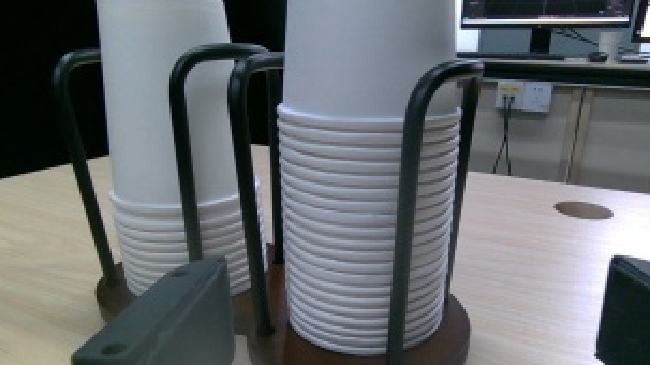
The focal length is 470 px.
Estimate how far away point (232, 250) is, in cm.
23.6
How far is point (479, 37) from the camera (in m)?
2.027
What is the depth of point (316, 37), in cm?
15.6
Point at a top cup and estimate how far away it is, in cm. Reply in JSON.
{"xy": [367, 39], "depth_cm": 15.3}
